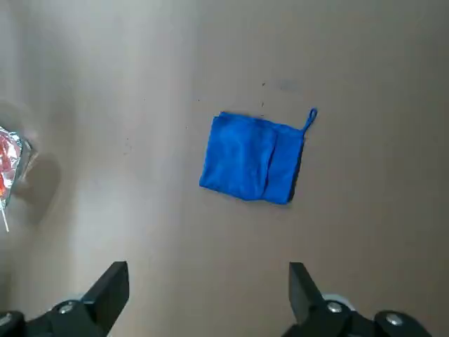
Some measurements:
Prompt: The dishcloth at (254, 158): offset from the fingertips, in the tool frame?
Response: 6 centimeters to the right / 4 centimeters up / 35 centimeters forward

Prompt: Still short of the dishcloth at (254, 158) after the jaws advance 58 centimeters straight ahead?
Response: Nope

